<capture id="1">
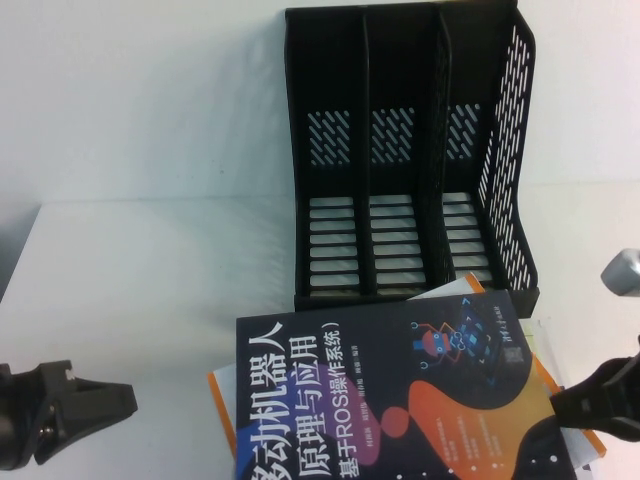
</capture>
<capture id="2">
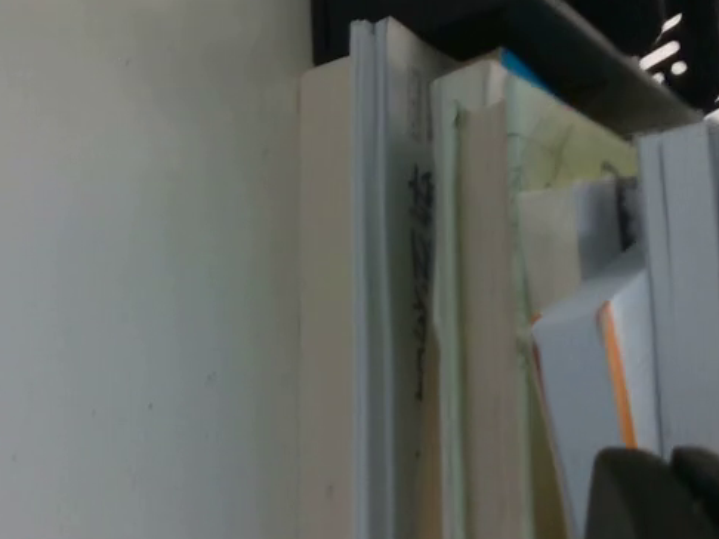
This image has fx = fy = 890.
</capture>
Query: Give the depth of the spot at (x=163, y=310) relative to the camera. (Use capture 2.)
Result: Around 10.9 in
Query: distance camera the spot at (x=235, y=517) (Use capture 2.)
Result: Around 11.4 in
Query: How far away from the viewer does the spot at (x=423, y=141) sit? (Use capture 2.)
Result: Around 12.8 in
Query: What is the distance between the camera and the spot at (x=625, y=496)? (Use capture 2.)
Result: Around 3.9 in
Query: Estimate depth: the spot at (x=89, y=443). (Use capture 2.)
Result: Around 9.8 in
